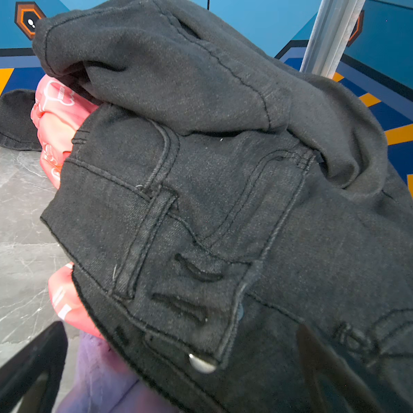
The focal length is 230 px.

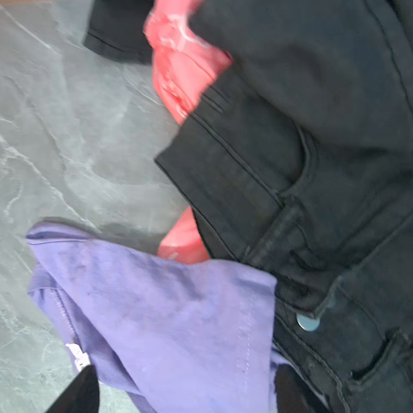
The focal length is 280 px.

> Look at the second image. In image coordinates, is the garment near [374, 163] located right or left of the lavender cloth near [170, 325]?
right
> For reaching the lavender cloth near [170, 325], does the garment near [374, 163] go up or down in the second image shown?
down
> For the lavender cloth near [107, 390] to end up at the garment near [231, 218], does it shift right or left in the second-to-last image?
right
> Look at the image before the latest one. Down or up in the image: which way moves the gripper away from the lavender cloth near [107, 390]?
up
